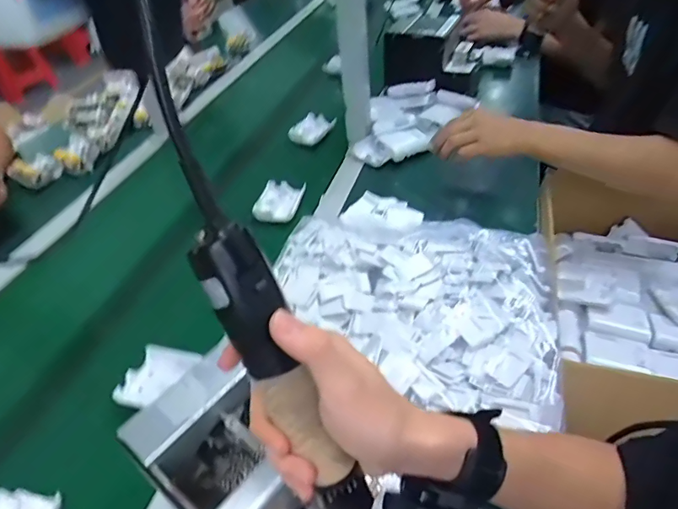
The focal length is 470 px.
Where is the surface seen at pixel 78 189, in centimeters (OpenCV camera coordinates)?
(-49.6, -12.4, 89.5)

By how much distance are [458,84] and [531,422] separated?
0.765 m

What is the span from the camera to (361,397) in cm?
26.1

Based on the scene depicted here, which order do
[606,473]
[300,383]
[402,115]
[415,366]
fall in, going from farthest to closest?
[402,115] → [415,366] → [606,473] → [300,383]

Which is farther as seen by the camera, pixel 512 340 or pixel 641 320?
pixel 641 320

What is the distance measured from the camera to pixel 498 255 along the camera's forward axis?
576 mm

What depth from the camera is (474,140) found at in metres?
0.743

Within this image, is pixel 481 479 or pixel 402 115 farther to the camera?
pixel 402 115

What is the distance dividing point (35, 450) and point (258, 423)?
1.705 feet

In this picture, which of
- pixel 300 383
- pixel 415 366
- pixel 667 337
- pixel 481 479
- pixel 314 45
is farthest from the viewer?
pixel 314 45

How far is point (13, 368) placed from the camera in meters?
0.638

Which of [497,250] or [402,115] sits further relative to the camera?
[402,115]

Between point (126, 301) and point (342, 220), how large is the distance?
33.7 cm

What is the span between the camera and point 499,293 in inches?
21.01

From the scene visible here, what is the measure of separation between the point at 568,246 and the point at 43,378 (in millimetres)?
811

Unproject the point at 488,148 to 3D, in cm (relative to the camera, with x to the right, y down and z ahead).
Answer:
(23.9, -16.9, 75.3)

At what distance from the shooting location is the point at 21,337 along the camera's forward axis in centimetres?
64.7

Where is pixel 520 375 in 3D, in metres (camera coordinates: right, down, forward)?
(0.177, 0.118, 0.460)

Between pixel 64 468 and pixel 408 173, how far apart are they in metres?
0.701

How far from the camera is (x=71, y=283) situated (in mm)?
674

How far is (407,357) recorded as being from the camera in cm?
49.3

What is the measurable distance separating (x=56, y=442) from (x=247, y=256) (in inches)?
22.32

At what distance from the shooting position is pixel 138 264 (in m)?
0.687
